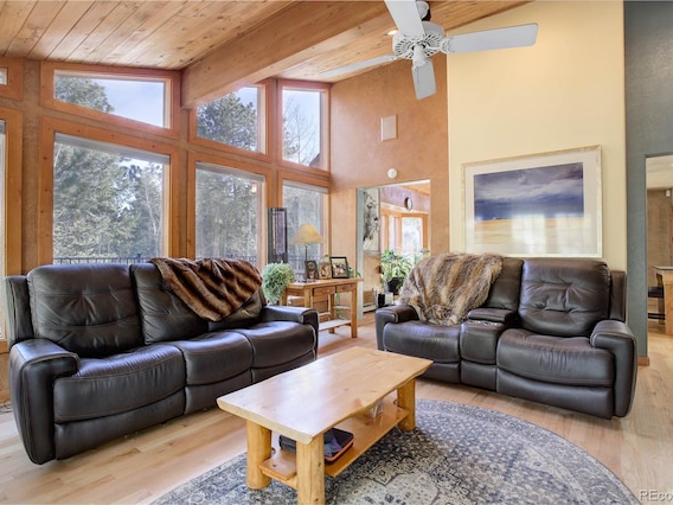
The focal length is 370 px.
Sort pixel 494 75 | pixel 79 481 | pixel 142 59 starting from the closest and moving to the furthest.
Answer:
pixel 79 481
pixel 142 59
pixel 494 75

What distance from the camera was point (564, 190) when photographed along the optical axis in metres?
3.82

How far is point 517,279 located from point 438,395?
4.50 feet

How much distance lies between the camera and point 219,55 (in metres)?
3.56

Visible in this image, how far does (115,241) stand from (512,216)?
4115 mm

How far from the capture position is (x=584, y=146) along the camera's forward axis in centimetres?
372

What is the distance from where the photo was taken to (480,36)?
2.30 m

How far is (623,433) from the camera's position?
2292mm

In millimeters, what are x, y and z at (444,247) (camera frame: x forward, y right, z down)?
(4782, 1397, -69)

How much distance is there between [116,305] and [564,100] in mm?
4547

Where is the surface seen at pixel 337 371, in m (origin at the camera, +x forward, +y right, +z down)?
(2.14, 0.00, 0.69)

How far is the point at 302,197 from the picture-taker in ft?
18.7

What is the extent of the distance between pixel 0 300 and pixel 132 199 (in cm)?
132

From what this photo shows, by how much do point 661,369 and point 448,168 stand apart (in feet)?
9.86

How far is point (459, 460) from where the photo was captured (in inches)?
78.0

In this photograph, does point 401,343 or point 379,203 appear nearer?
point 401,343

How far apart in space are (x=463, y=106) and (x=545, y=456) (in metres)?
3.77

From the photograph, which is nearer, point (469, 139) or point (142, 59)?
point (142, 59)

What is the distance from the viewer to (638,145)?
11.8 ft

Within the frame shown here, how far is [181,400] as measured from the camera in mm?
2390

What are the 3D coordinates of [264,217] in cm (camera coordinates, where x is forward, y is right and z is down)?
(500, -97, -47)

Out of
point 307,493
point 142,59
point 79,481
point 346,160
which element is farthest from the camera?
point 346,160

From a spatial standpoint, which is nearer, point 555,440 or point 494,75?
point 555,440
